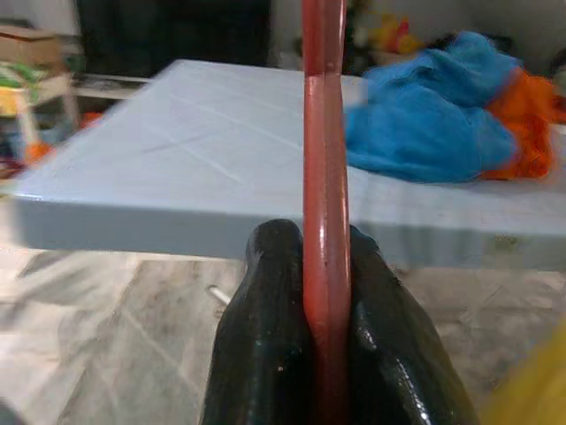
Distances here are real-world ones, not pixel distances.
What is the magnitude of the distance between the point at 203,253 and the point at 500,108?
35.1cm

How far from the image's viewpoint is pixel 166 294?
1.213m

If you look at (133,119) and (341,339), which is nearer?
(341,339)

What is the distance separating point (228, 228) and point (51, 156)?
17.7cm

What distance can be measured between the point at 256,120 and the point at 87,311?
37.46 inches

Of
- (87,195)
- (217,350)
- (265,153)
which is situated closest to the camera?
(217,350)

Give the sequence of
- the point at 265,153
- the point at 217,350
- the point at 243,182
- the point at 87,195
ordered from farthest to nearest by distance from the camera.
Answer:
the point at 265,153, the point at 243,182, the point at 87,195, the point at 217,350

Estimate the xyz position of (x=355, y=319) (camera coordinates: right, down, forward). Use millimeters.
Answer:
(12, 18, 61)

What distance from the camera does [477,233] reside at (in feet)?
0.925

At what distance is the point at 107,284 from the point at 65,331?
0.682 feet

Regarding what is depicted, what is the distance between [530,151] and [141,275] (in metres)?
1.213

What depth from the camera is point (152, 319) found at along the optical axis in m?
1.117

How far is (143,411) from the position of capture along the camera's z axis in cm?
87.3

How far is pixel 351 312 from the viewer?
64 millimetres

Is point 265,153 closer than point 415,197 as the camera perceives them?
No

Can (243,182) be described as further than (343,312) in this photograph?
Yes

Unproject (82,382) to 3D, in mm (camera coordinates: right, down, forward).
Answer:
(-520, 431, 916)

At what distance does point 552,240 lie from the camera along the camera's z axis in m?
0.293

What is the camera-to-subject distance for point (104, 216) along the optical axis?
0.813 feet

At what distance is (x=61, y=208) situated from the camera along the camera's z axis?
24.4 cm

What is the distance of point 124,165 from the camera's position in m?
0.310

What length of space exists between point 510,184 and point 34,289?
52.96 inches

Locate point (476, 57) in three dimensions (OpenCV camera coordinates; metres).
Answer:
(0.208, -0.171, 0.394)
